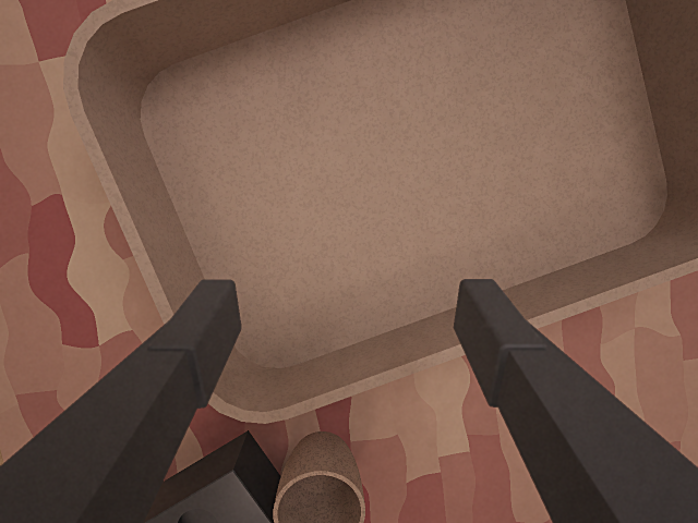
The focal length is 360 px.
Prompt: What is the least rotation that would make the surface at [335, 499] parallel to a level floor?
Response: 80°.

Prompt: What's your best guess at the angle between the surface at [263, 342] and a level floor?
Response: 0°.

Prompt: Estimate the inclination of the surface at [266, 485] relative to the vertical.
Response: 0°.

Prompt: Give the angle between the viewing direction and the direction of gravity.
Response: 8°.

